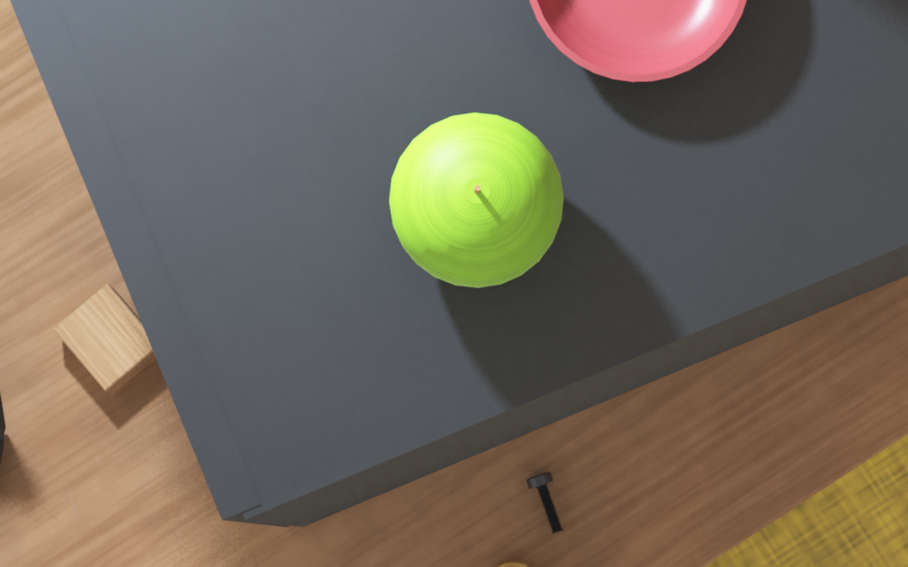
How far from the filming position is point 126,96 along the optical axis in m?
1.245

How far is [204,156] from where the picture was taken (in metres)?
1.243

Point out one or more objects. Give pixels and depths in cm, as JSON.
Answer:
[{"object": "bolt", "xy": [546, 498], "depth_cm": 171.5}]

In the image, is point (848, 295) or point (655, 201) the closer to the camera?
point (655, 201)

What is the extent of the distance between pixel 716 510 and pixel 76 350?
0.384 meters

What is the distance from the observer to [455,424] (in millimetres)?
1233

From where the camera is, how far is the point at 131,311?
1701mm

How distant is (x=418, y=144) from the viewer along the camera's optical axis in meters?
1.194

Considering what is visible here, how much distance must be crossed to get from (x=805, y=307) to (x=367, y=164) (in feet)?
1.183

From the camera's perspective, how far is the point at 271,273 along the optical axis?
1.238 metres

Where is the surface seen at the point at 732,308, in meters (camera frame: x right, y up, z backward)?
(0.117, -0.011, -1.237)

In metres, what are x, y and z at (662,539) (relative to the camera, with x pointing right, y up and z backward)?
(0.122, -0.150, -1.724)

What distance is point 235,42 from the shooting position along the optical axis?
4.091ft

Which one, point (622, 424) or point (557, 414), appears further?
point (622, 424)

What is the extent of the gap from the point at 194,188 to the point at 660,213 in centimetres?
19.6

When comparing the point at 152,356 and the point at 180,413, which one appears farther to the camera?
the point at 152,356

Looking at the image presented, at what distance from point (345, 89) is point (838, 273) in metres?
0.221

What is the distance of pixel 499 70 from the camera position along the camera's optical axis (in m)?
1.246
